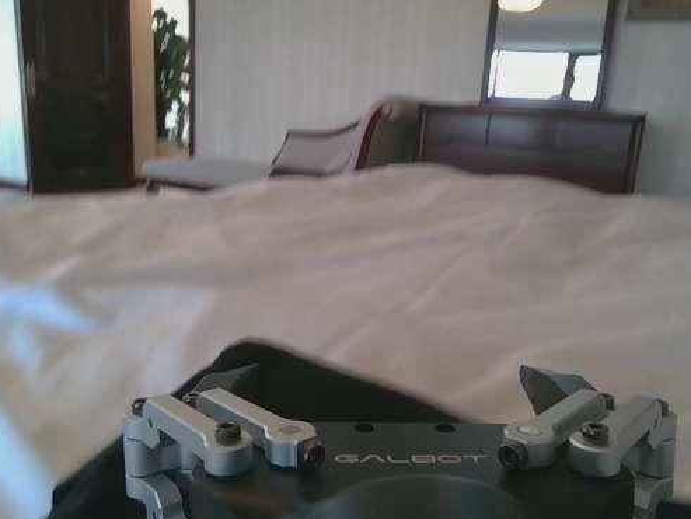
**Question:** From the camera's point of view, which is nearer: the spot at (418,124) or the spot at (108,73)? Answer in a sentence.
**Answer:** Of the two, the spot at (418,124) and the spot at (108,73), the one nearest the camera is the spot at (418,124).

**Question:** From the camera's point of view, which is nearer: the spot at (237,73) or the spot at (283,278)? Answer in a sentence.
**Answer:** Of the two, the spot at (237,73) and the spot at (283,278), the one nearest the camera is the spot at (283,278).

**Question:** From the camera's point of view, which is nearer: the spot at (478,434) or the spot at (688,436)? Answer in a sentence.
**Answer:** Of the two, the spot at (478,434) and the spot at (688,436), the one nearest the camera is the spot at (478,434).

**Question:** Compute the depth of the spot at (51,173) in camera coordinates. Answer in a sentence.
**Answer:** As far as I can tell, the spot at (51,173) is 4.35 m from the camera.

